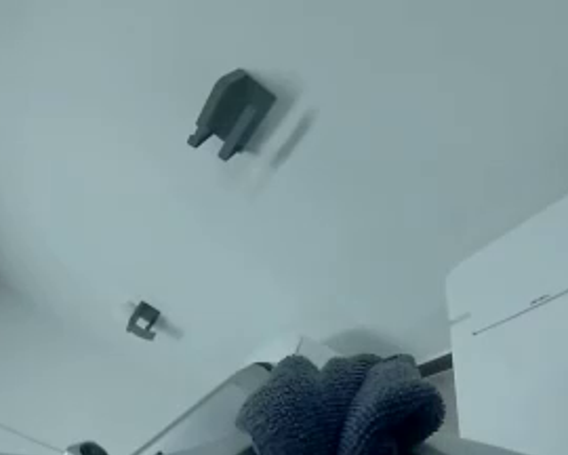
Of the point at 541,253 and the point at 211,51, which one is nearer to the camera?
the point at 541,253

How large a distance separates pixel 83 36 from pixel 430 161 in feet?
2.895

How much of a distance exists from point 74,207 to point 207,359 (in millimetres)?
960

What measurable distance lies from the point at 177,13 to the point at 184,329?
1258 millimetres

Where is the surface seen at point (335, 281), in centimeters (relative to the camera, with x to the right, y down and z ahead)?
(15.5, 16.3, 94.6)

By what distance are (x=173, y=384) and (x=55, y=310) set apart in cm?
95.5

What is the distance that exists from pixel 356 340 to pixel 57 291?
1.747 metres

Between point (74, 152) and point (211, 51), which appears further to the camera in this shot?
point (74, 152)

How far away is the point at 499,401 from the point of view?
1.191 feet

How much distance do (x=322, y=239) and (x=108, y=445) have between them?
6.901 feet

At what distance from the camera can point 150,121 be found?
803 millimetres

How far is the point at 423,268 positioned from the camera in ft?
2.645

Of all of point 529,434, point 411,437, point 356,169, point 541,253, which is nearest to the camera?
point 411,437

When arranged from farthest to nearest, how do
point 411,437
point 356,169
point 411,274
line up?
point 411,274, point 356,169, point 411,437

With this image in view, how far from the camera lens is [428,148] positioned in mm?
614

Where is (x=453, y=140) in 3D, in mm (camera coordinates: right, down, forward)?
(336, -186, 584)

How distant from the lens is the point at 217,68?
66.5 centimetres

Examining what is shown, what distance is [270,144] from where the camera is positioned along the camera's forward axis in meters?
0.742

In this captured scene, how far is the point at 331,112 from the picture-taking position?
0.647 meters

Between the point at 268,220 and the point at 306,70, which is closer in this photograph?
the point at 306,70

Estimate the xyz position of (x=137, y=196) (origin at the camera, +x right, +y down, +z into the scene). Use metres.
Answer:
(-0.460, -0.101, 0.990)

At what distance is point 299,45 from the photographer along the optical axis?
1.912 ft

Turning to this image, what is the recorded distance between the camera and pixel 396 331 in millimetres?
1001
